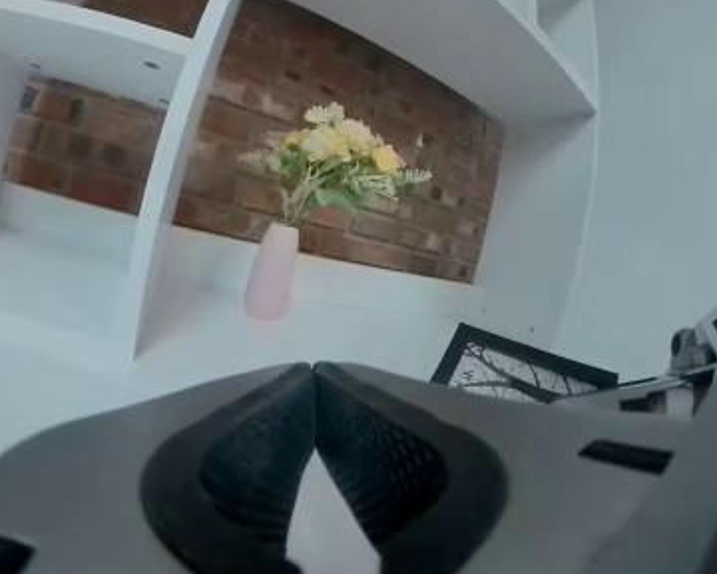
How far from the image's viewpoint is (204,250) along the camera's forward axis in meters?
0.405

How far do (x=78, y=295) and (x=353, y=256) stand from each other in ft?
1.647

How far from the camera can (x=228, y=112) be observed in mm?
418

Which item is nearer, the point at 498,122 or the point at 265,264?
the point at 265,264

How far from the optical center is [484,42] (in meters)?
0.376

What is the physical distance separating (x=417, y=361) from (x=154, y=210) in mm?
351

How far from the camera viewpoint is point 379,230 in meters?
0.662

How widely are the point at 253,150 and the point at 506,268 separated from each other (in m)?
0.605

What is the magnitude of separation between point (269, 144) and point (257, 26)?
0.745 feet

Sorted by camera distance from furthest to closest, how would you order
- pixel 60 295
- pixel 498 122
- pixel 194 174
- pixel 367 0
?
pixel 498 122
pixel 194 174
pixel 367 0
pixel 60 295

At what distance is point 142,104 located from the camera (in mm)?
340

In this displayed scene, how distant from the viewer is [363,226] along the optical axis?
2.087 ft

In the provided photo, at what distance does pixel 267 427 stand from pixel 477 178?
85.5cm

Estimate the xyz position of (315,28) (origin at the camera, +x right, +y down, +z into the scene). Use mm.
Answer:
(-68, -492, 436)

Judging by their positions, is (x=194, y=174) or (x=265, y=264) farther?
(x=194, y=174)

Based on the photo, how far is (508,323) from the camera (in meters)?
0.672

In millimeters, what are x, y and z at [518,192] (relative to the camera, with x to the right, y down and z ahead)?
(385, -205, 658)

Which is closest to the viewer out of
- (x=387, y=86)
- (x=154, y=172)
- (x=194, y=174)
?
(x=154, y=172)

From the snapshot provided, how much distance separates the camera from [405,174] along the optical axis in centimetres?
37.8

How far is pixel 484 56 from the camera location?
1.361ft

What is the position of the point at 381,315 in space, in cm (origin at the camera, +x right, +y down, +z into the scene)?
(4.2, 5.3, 56.1)

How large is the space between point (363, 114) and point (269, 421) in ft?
1.998

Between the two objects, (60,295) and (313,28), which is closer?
(60,295)
